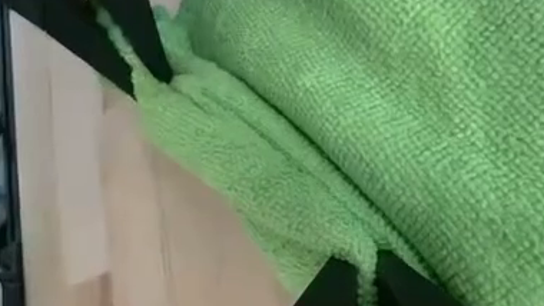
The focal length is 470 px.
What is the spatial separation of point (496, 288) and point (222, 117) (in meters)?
0.090

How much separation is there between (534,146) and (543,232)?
1.8cm

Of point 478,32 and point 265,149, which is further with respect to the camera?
point 265,149

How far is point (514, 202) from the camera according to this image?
0.087 m

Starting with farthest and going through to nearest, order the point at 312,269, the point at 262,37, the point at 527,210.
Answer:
1. the point at 262,37
2. the point at 312,269
3. the point at 527,210

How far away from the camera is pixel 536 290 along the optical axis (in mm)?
81

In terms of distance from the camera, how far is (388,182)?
104 mm

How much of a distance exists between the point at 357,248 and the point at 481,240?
1.06 inches

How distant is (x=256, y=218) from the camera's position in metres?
0.125

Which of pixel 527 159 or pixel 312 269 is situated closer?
pixel 527 159

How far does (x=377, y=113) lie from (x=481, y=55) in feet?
0.088

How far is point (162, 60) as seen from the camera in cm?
15.6

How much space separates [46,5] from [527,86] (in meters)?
0.133

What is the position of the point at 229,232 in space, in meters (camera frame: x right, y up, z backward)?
(-0.013, -0.025, -0.143)

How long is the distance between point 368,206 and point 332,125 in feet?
0.076

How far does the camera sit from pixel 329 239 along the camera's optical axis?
0.107 m

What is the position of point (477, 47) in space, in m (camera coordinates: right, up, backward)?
(0.045, 0.023, -0.100)

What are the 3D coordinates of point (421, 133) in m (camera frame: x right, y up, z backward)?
(0.035, 0.004, -0.104)

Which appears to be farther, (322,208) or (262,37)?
(262,37)

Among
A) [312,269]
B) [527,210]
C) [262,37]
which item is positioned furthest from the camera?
[262,37]

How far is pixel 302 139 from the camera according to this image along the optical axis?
0.128 m

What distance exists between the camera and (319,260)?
11.0 centimetres

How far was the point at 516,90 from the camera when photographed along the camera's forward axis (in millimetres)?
93
